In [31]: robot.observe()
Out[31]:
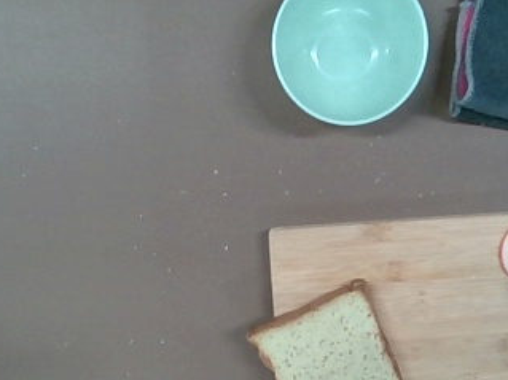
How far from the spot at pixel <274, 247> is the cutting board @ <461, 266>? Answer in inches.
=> 7in
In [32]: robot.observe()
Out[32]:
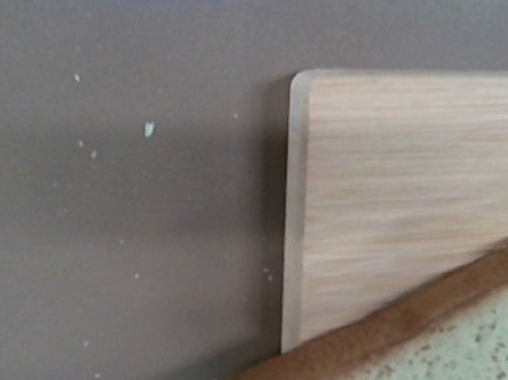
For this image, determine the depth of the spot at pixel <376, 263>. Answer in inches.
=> 7in
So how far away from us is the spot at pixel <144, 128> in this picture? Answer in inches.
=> 7in
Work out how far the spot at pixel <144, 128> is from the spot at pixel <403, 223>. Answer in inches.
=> 3in
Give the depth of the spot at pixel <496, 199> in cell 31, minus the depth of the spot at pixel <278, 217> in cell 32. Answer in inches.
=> 14in
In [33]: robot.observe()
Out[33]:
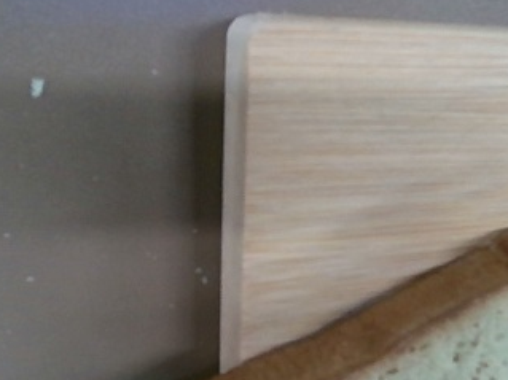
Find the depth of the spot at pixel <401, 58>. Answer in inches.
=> 5in
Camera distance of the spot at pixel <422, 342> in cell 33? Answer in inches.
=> 6in
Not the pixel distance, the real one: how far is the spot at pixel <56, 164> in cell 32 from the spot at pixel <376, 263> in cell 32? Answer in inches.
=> 4in
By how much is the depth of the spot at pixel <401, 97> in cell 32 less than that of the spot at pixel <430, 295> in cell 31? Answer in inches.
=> 14in
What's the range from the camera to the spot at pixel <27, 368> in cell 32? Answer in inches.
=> 7in
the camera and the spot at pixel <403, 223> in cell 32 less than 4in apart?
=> No
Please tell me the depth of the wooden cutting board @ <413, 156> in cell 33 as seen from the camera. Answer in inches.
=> 6in
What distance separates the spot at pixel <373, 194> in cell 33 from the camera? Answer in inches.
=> 6in
